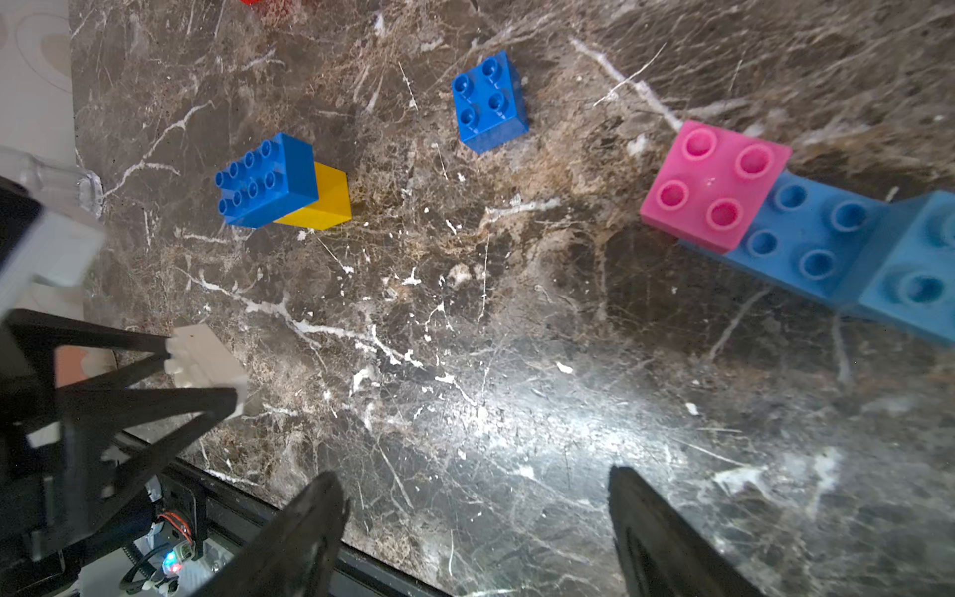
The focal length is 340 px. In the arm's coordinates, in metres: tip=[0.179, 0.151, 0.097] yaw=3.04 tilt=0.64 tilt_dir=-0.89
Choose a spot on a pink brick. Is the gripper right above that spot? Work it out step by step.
Pink brick: at (716, 183)
Spot straight below the gripper: (559, 397)
Gap right in the picture ≈ 0.061 m
Gap up in the picture ≈ 0.086 m
Picture right, in the arm's axes = (cos(yaw), sin(yaw)) = (cos(3.04), sin(3.04)) = (-0.995, 0.101)
Picture up, in the arm's axes = (-sin(yaw), cos(yaw)) = (-0.101, -0.995)
Move = gap right · picture right + gap up · picture up = 0.061 · (-0.995, 0.101) + 0.086 · (-0.101, -0.995) = (-0.069, -0.079) m
Goal = tip + move = (0.179, 0.151) + (-0.069, -0.079) = (0.110, 0.072) m
Length of the move = √((-0.069)² + (-0.079)²) = 0.105 m
Lined up (within 0.02 m)? 0.105 ≥ 0.02, so no
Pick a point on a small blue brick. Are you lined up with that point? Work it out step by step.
Small blue brick: at (488, 100)
Spot straight below the gripper: (559, 397)
Gap right in the picture ≈ -0.029 m
Gap up in the picture ≈ 0.137 m
Picture right, in the arm's axes = (cos(yaw), sin(yaw)) = (cos(3.04), sin(3.04)) = (-0.995, 0.101)
Picture up, in the arm's axes = (-sin(yaw), cos(yaw)) = (-0.101, -0.995)
Move = gap right · picture right + gap up · picture up = -0.029 · (-0.995, 0.101) + 0.137 · (-0.101, -0.995) = (0.015, -0.139) m
Goal = tip + move = (0.179, 0.151) + (0.015, -0.139) = (0.194, 0.012) m
Length of the move = √(0.015² + (-0.139)²) = 0.140 m
Lined up (within 0.02 m)? 0.140 ≥ 0.02, so no
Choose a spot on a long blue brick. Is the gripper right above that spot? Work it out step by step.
Long blue brick: at (806, 243)
Spot straight below the gripper: (559, 397)
Gap right in the picture ≈ 0.089 m
Gap up in the picture ≈ 0.067 m
Picture right, in the arm's axes = (cos(yaw), sin(yaw)) = (cos(3.04), sin(3.04)) = (-0.995, 0.101)
Picture up, in the arm's axes = (-sin(yaw), cos(yaw)) = (-0.101, -0.995)
Move = gap right · picture right + gap up · picture up = 0.089 · (-0.995, 0.101) + 0.067 · (-0.101, -0.995) = (-0.095, -0.058) m
Goal = tip + move = (0.179, 0.151) + (-0.095, -0.058) = (0.084, 0.093) m
Length of the move = √((-0.095)² + (-0.058)²) = 0.111 m
Lined up (within 0.02 m)? 0.111 ≥ 0.02, so no
